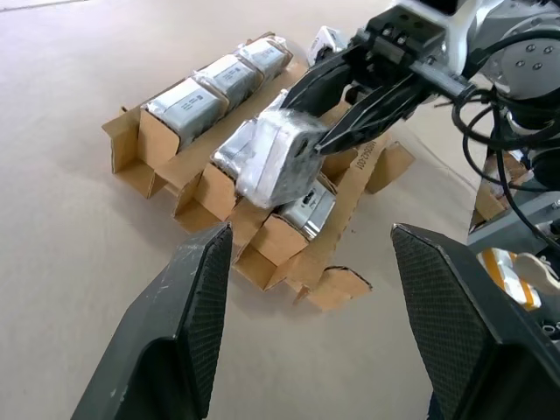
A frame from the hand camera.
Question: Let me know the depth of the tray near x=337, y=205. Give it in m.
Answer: 0.221 m.

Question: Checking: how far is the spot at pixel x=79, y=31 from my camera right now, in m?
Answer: 0.238 m.

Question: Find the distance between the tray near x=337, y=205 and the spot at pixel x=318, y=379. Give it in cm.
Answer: 10.3 cm.

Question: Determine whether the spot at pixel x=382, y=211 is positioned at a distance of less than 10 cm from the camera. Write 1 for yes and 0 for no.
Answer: 0

